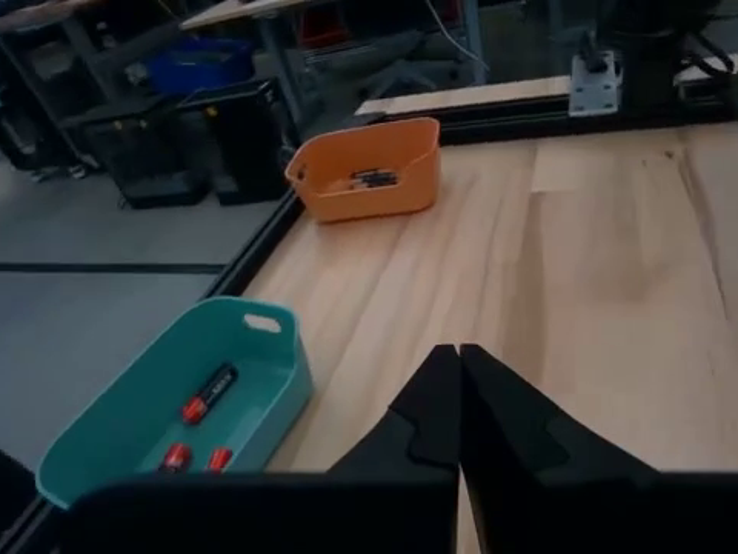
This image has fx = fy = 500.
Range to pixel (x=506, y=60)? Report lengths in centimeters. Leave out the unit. 293.1
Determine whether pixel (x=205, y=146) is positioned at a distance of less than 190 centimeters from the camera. no
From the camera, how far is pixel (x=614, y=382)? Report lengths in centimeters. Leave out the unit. 28.9
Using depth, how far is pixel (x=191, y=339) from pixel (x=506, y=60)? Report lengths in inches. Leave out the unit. 120.0
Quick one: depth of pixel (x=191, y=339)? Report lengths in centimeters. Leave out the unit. 36.6
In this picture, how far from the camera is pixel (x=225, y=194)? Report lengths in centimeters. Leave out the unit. 263.9
